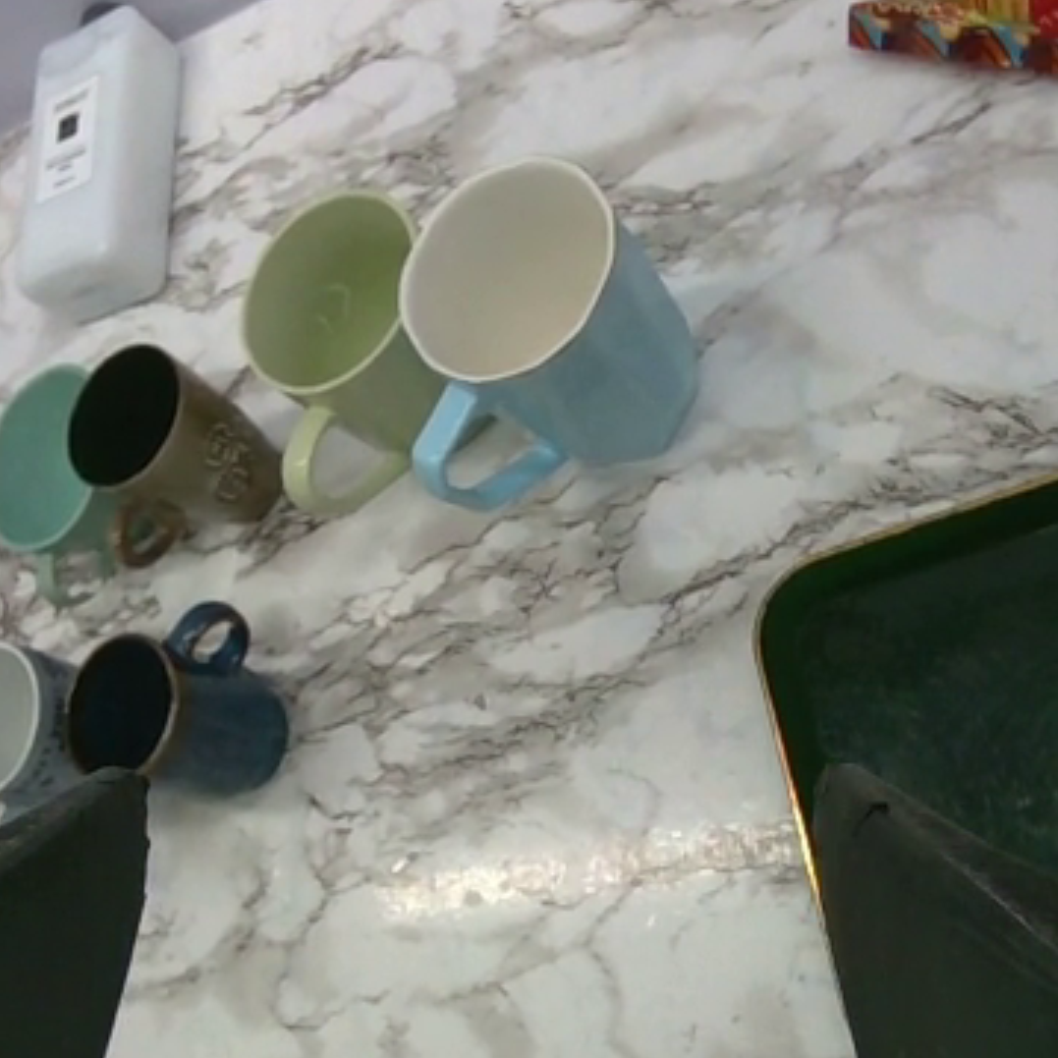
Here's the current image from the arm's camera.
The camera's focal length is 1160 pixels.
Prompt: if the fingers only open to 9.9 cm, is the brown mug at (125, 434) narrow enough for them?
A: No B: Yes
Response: B

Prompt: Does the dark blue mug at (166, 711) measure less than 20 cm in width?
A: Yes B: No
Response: A

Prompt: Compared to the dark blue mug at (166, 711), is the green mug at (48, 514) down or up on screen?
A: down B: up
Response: B

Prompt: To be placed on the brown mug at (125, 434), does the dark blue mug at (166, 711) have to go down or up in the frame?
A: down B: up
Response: B

